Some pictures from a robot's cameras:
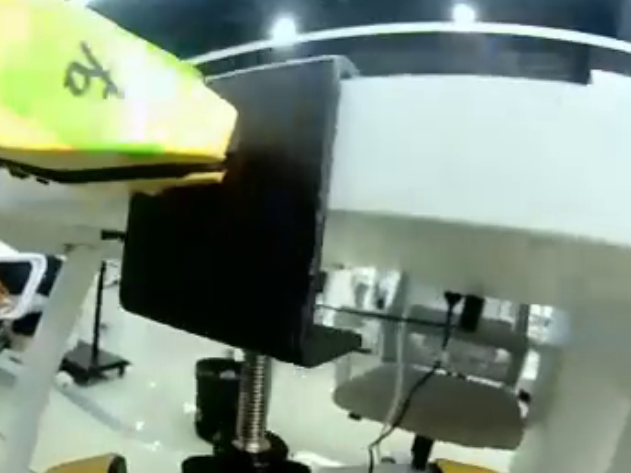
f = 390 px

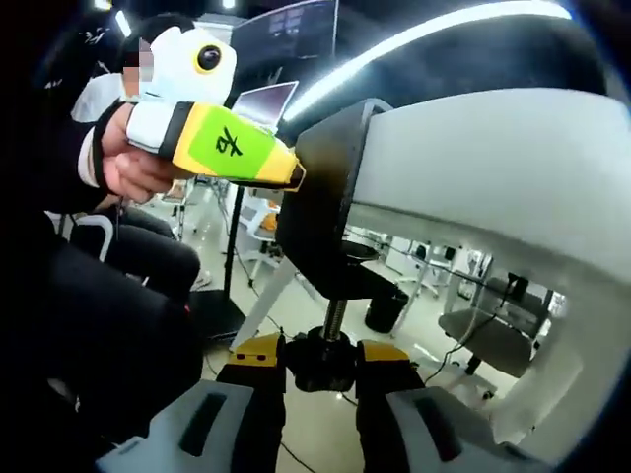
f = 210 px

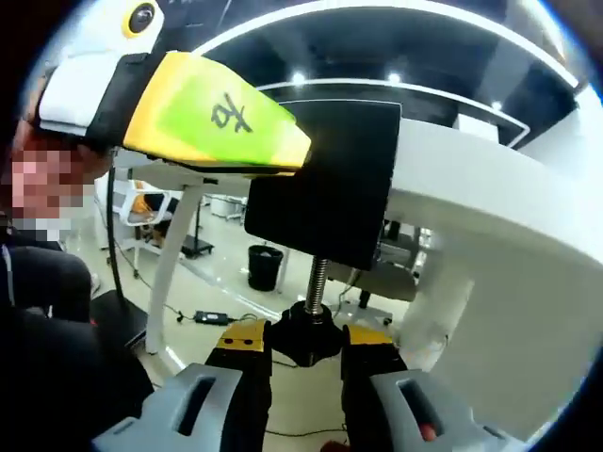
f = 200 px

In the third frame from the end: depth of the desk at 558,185 around 48 mm
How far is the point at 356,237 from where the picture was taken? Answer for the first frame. around 86 mm
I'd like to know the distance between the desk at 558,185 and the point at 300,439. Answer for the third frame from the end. around 1577 mm
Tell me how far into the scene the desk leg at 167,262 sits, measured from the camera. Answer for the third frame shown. around 511 mm
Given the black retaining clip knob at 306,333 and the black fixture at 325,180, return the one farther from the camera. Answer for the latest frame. the black retaining clip knob
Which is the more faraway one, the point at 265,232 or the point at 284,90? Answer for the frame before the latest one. the point at 265,232
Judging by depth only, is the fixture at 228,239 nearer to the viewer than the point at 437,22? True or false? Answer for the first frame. true
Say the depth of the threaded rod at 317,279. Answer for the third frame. around 91 mm
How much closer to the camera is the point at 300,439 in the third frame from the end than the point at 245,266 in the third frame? 333 mm
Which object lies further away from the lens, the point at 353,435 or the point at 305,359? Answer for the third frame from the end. the point at 353,435
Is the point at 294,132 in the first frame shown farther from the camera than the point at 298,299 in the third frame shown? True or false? false
